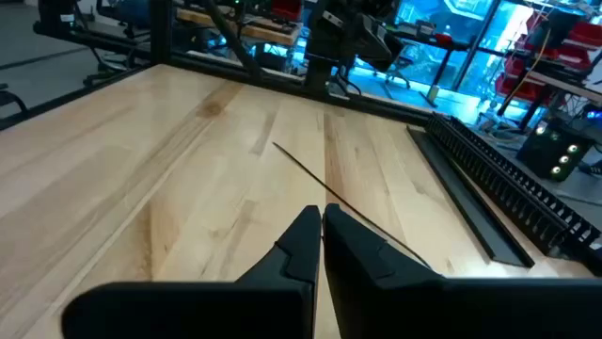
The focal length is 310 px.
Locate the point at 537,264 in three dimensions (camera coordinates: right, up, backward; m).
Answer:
(0.288, -0.117, -0.366)

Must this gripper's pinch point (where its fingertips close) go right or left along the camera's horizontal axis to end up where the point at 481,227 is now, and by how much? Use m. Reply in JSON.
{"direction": "right", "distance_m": 0.226}

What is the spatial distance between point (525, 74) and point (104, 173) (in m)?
4.07

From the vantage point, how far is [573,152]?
259.6 cm

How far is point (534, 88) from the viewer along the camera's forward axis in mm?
3362

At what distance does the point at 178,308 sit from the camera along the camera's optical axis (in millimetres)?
34

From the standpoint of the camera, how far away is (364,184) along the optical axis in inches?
17.42

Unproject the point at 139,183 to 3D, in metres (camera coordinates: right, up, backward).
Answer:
(-0.173, -0.016, -0.328)

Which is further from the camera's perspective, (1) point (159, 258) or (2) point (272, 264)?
(1) point (159, 258)

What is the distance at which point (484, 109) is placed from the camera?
3656 mm

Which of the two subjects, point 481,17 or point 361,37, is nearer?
point 361,37

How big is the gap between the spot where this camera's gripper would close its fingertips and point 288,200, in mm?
258

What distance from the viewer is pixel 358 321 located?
0.07 m

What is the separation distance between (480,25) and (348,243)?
14.253 ft

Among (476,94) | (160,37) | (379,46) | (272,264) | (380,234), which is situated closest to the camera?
(272,264)

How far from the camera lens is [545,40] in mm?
3066

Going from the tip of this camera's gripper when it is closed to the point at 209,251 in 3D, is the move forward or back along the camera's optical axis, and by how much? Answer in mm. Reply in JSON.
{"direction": "forward", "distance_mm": 160}

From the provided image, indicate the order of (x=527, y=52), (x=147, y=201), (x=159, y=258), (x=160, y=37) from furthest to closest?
1. (x=527, y=52)
2. (x=160, y=37)
3. (x=147, y=201)
4. (x=159, y=258)

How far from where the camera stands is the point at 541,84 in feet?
10.87

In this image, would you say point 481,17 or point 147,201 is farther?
point 481,17

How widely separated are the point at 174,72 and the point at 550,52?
3854 millimetres

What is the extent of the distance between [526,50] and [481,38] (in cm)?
49.2

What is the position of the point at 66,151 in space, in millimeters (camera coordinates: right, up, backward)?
(-269, 19, -347)

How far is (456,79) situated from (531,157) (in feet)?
4.56

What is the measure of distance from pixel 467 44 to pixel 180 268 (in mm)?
4269

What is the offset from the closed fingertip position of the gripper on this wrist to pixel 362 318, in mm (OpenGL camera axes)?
(3, -13, 45)

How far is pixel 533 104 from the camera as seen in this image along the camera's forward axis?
3.38m
